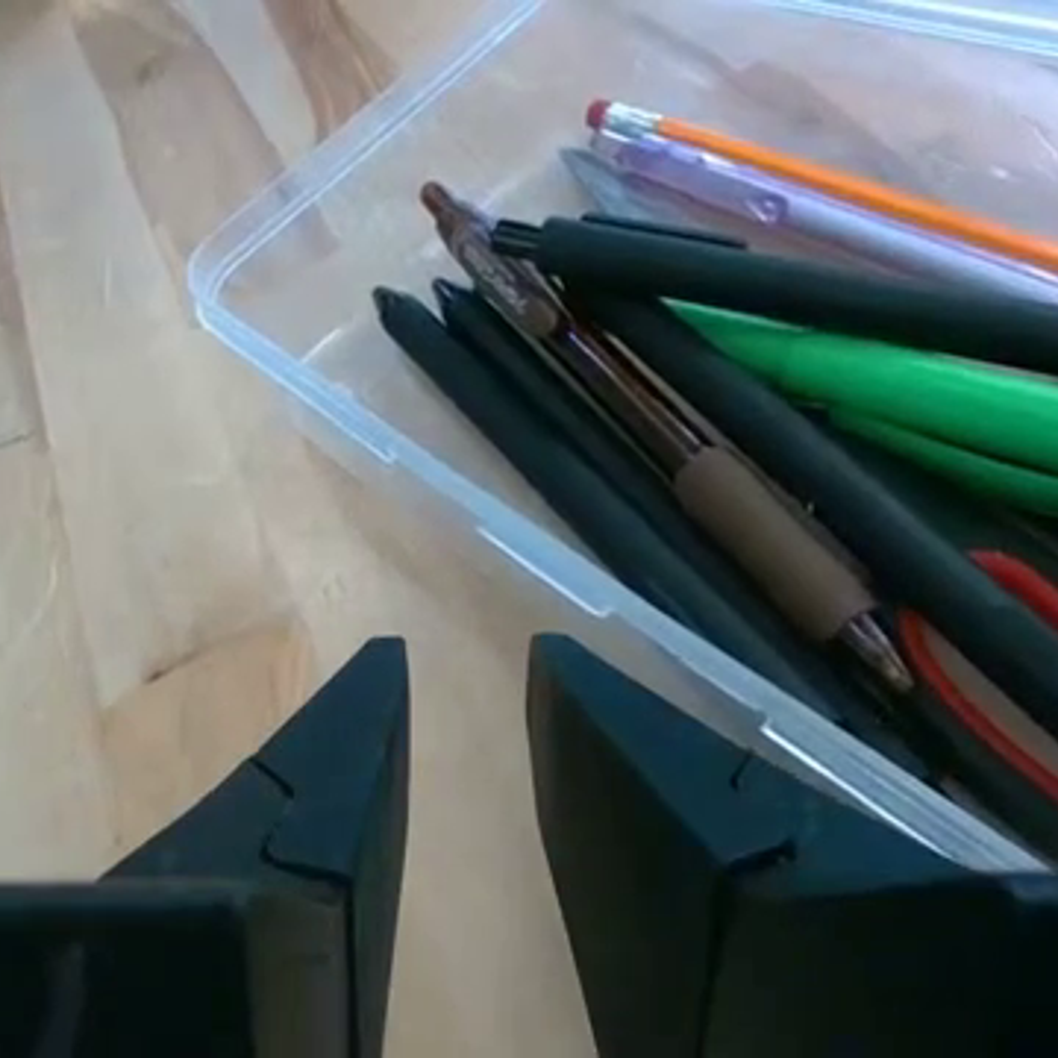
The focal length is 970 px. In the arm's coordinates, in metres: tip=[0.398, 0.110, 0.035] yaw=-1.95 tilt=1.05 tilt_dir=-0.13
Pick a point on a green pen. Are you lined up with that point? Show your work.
Green pen: at (930, 398)
Where the gripper would land if lowered vertically: (581, 817)
Gap right in the picture ≈ 0.060 m
Gap up in the picture ≈ 0.046 m
Picture right, in the arm's axes = (cos(yaw), sin(yaw)) = (cos(-1.95), sin(-1.95)) = (-0.370, -0.929)
Picture up, in the arm's axes = (-sin(yaw), cos(yaw)) = (0.929, -0.370)
Move = gap right × picture right + gap up × picture up = 0.060 × (-0.370, -0.929) + 0.046 × (0.929, -0.370) = (0.021, -0.073) m
New position = tip + move = (0.398, 0.110) + (0.021, -0.073) = (0.419, 0.037) m
Length of the move = √(0.021² + (-0.073)²) = 0.076 m
Lined up (within 0.02 m)? 0.076 ≥ 0.02, so no
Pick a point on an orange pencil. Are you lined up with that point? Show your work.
Orange pencil: at (930, 213)
Where the gripper would land if lowered vertically: (581, 817)
Gap right in the picture ≈ 0.076 m
Gap up in the picture ≈ 0.098 m
Picture right, in the arm's axes = (cos(yaw), sin(yaw)) = (cos(-1.95), sin(-1.95)) = (-0.370, -0.929)
Picture up, in the arm's axes = (-sin(yaw), cos(yaw)) = (0.929, -0.370)
Move = gap right × picture right + gap up × picture up = 0.076 × (-0.370, -0.929) + 0.098 × (0.929, -0.370) = (0.063, -0.107) m
New position = tip + move = (0.398, 0.110) + (0.063, -0.107) = (0.461, 0.003) m
Length of the move = √(0.063² + (-0.107)²) = 0.124 m
Lined up (within 0.02 m)? 0.124 ≥ 0.02, so no
